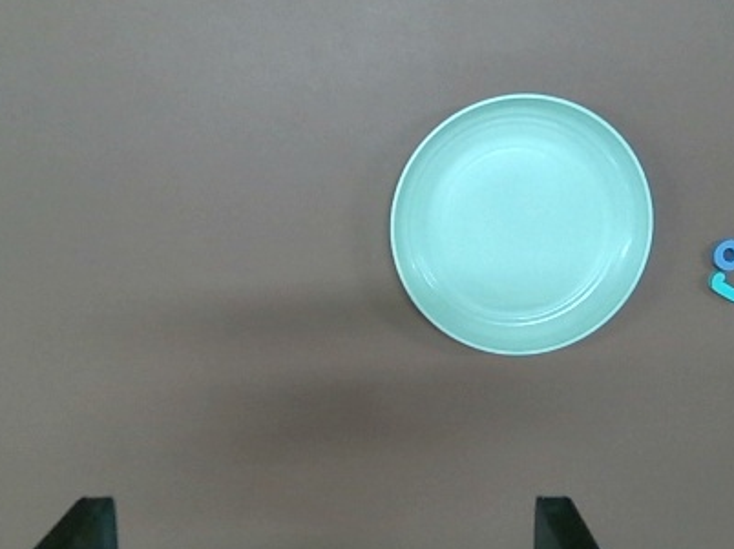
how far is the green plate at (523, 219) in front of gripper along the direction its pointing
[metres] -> 0.392 m.
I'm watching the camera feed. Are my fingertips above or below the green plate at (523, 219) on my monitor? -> Below.
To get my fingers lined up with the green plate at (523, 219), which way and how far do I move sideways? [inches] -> Right by 5.0 in.
